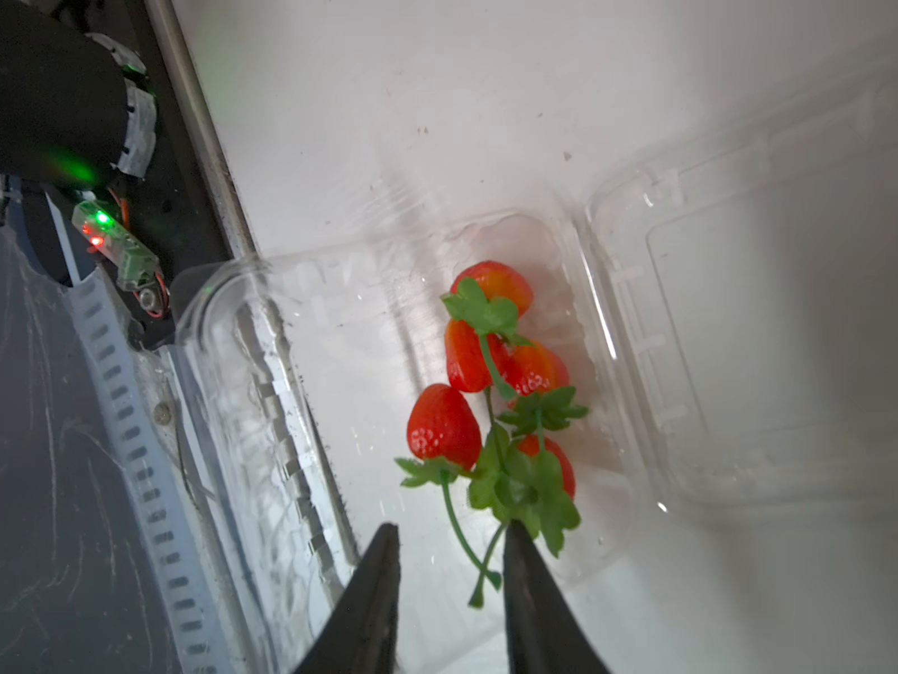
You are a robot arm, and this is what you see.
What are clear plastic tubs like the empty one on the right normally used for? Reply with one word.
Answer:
Storage
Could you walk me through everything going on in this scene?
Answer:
Several red strawberries with green leaves and stems sit in a clear plastic container on a pale surface, with another clear container empty beside it. Two dark gripper fingers reach in from the bottom edge. On the left there is dark equipment with a small board showing green and red lights.
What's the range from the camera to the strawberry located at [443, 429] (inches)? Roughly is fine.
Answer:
4 in
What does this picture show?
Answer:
A gripper's dark fingertips are near a clear plastic container holding a cluster of red strawberries, next to an empty clear container.
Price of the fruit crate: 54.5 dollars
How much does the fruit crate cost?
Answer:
54.5 dollars
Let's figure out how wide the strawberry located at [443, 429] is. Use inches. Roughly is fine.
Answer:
1 in
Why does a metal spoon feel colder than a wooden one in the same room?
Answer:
Metal conducts heat away from your hand faster than wood does.
